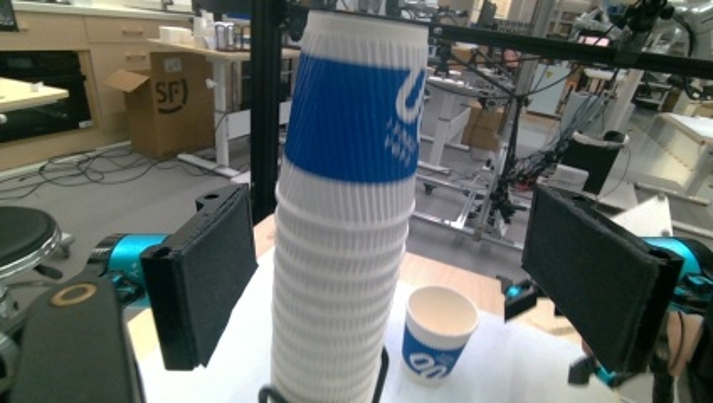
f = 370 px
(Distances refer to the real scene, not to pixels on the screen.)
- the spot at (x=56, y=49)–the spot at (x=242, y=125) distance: 3.5 ft
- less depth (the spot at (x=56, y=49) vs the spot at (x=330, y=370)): the spot at (x=330, y=370)
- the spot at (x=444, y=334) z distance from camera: 1.2 ft
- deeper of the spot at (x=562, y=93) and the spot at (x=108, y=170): the spot at (x=562, y=93)
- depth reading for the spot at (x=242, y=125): 7.1 ft
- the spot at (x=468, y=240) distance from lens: 6.4 ft
